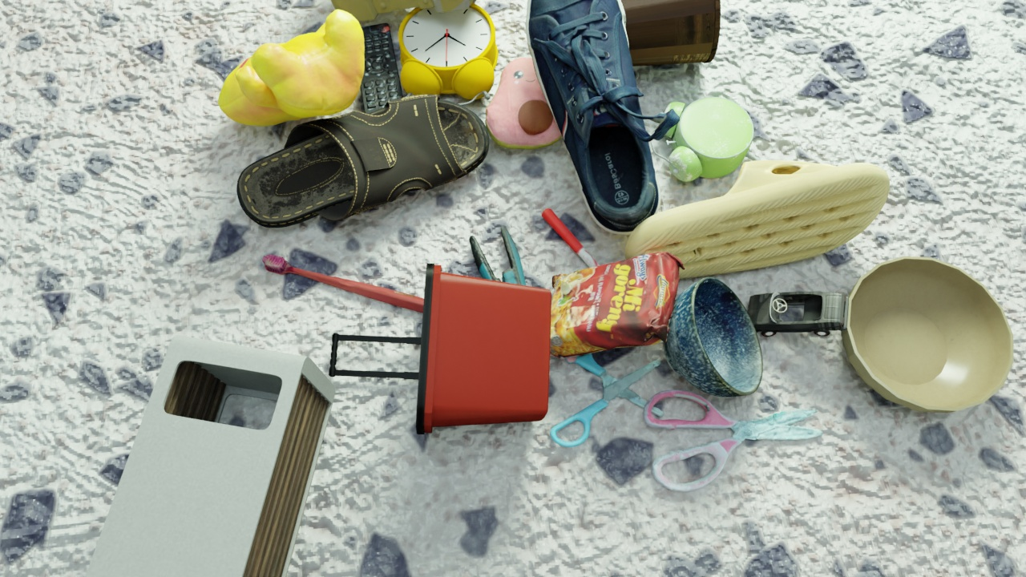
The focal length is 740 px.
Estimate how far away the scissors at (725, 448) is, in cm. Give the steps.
Edge pixels: (654, 460), (819, 435)
Actual span across the line of sight ~ 15.6 cm
Span in pixels = sqrt((819 - 654)**2 + (460 - 435)**2) = 167 px
Distance from the camera = focal length * actual span / span in pixels = 740 * 15.6 / 167 = 69.1 cm
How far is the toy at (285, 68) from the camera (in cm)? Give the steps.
Edge pixels: (219, 107), (363, 37)
Actual span across the line of sight ~ 16.6 cm
Span in pixels = sqrt((363 - 219)**2 + (107 - 37)**2) = 160 px
Distance from the camera = focal length * actual span / span in pixels = 740 * 16.6 / 160 = 76.8 cm
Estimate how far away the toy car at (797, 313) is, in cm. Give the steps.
Edge pixels: (747, 312), (846, 310)
Actual span across the line of sight ~ 9.6 cm
Span in pixels = sqrt((846 - 747)**2 + (312 - 310)**2) = 99 px
Distance from the camera = focal length * actual span / span in pixels = 740 * 9.6 / 99 = 71.8 cm
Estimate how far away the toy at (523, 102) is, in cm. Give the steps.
Edge pixels: (512, 60), (545, 146)
Actual span across the line of sight ~ 10.2 cm
Span in pixels = sqrt((545 - 512)**2 + (146 - 60)**2) = 92 px
Distance from the camera = focal length * actual span / span in pixels = 740 * 10.2 / 92 = 82.0 cm
